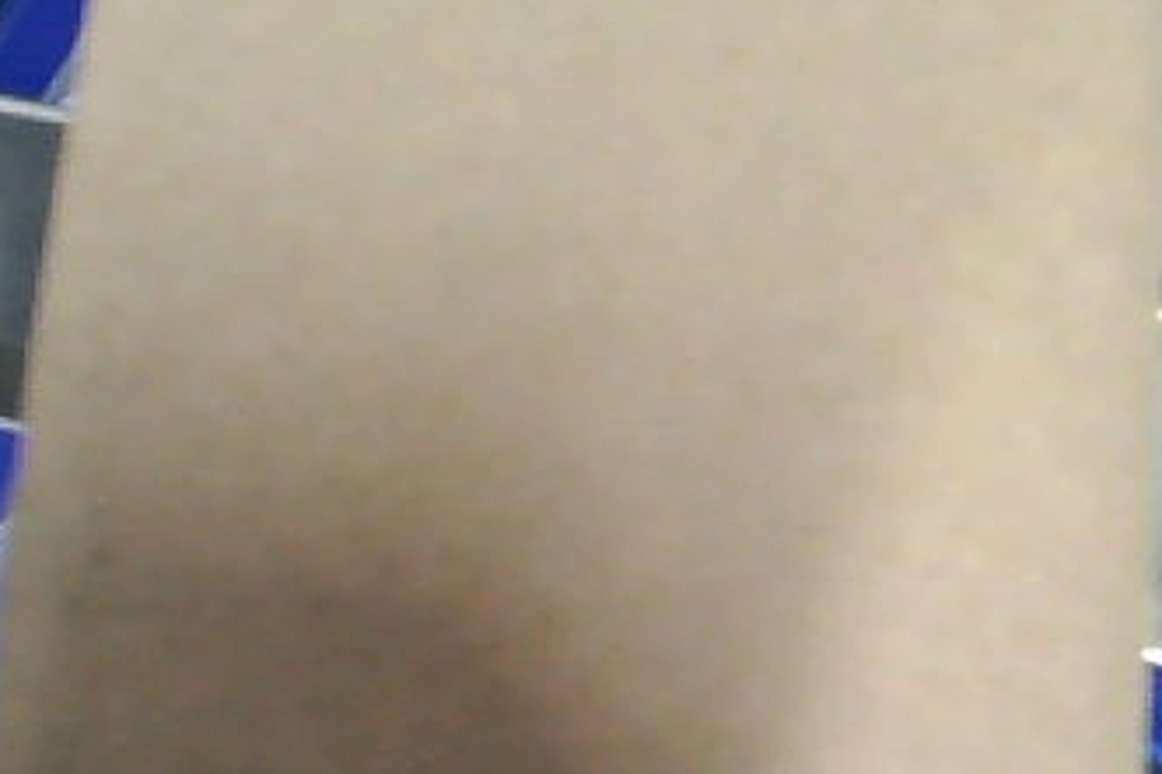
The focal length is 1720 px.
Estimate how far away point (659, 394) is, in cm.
8.2
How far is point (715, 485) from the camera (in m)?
0.082
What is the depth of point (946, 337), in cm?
8.3
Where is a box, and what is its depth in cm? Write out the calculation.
Position in the image: (579, 408)
Edges: (27, 419), (1156, 467)
Apparent size = sqrt((1156 - 27)^2 + (467 - 419)^2) = 1130 px
Actual size ≈ 5.4 cm
Depth = focal length * actual size / apparent size = 1720 * 5.4 / 1130 = 8.2 cm
